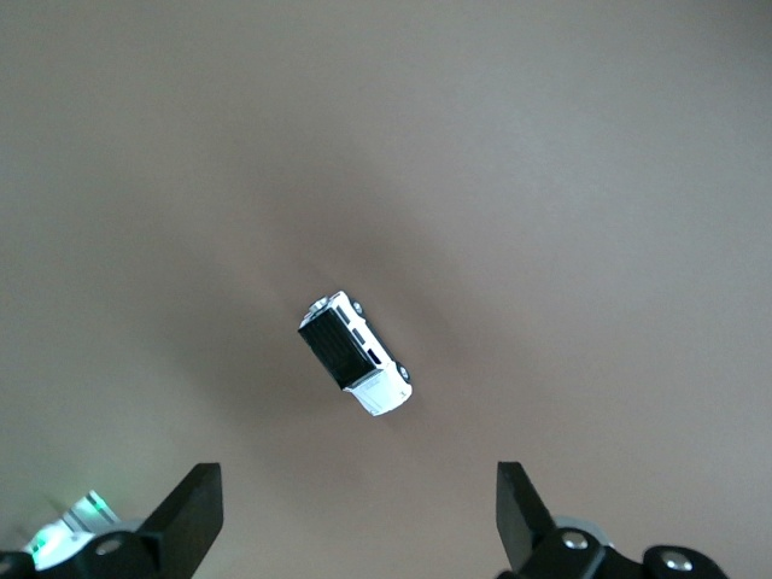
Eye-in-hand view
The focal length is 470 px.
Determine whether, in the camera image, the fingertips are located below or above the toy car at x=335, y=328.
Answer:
below
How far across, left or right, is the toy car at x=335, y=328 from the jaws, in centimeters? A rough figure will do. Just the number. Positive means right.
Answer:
-4
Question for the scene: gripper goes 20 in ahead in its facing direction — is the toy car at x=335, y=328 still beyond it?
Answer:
no
